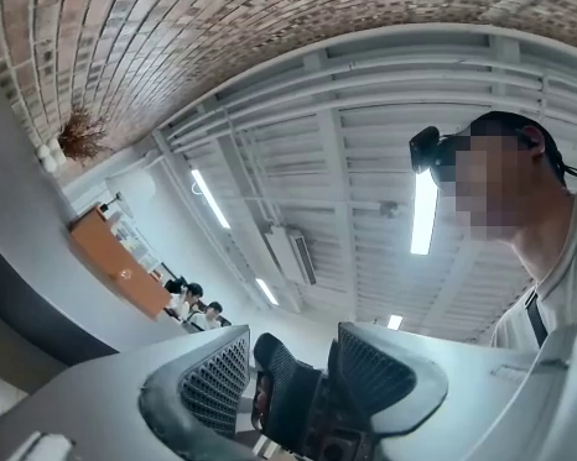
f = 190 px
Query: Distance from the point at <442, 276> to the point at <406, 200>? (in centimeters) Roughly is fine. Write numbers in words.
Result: one hundred fifty-three centimetres
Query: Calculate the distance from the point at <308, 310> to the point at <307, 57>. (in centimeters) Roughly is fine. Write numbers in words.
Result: five hundred sixteen centimetres
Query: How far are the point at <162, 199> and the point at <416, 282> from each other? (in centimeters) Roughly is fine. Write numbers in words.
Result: five hundred twenty-one centimetres
